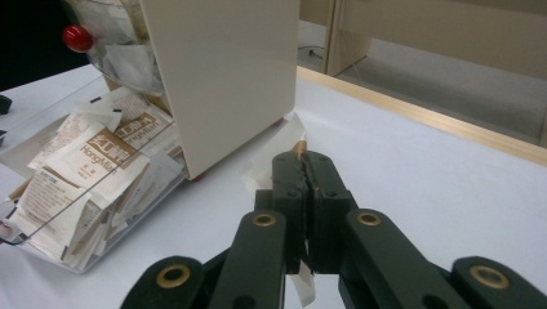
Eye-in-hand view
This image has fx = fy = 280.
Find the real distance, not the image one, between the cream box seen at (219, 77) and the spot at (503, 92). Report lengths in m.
2.034
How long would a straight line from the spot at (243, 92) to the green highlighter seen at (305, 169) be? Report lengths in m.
Green highlighter not visible
